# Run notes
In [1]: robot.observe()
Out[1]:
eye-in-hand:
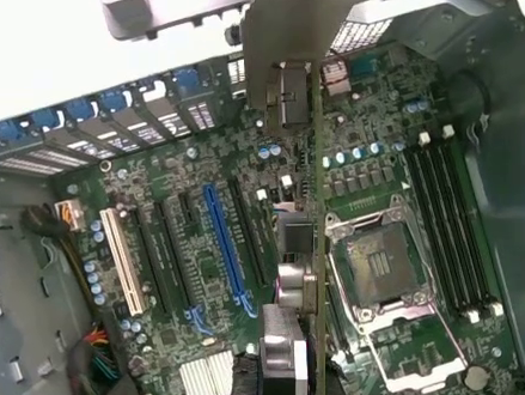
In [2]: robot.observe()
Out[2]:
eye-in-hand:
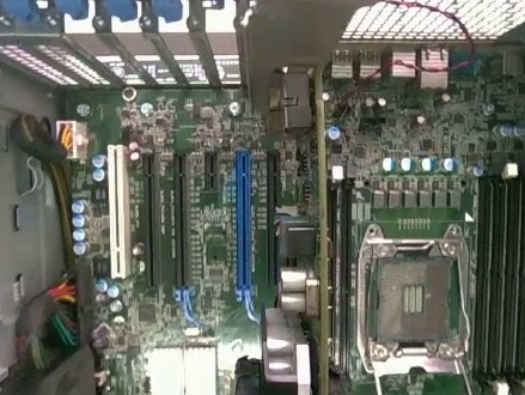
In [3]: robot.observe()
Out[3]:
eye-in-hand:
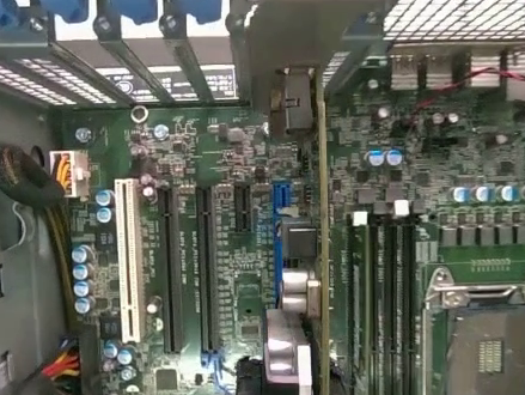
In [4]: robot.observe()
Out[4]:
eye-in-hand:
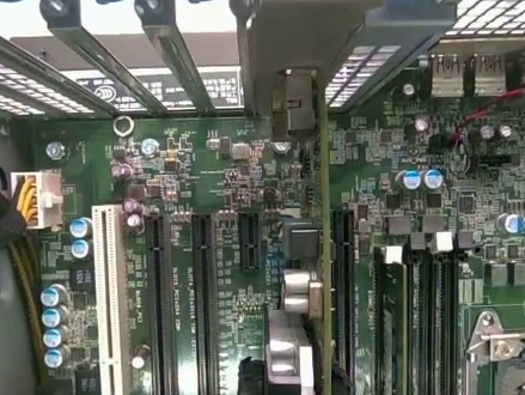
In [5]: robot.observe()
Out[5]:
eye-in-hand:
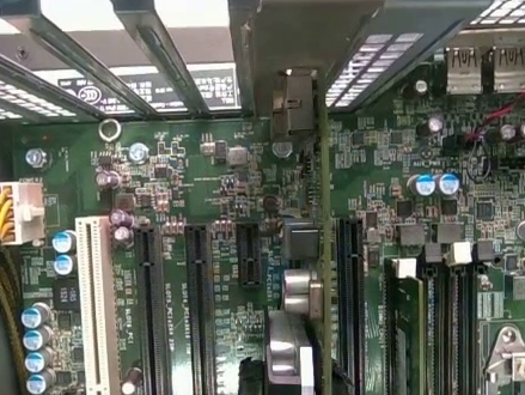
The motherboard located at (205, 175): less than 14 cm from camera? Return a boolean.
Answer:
false
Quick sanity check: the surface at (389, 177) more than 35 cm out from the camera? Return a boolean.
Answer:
false
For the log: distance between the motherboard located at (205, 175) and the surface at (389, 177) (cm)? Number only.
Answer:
7.5
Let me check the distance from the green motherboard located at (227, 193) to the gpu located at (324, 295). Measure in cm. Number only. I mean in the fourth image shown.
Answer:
10.0
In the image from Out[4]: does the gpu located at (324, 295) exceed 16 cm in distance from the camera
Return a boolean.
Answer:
false
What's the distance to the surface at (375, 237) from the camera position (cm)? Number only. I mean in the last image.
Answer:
19.2
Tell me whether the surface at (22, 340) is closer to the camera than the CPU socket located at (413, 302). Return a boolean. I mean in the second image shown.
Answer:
true
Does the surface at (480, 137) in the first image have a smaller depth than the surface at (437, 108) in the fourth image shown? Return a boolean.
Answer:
false
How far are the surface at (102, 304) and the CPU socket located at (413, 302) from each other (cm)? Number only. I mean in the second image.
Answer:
21.1
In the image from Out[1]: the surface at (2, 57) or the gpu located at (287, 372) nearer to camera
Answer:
gpu located at (287, 372)
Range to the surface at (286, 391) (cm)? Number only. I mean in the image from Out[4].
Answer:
10.6
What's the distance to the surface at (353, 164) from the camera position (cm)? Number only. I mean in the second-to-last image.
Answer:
21.1
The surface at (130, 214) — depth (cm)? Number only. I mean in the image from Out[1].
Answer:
37.1
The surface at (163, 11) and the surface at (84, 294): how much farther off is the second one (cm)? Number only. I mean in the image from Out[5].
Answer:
9.0
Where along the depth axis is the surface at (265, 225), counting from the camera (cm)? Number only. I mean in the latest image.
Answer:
19.2
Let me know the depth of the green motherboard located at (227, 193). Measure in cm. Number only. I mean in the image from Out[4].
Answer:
21.0
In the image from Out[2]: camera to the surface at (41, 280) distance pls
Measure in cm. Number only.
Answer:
28.2
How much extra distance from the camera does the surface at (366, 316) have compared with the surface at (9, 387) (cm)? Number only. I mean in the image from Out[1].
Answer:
13.0
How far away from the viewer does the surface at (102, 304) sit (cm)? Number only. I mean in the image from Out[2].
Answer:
31.2
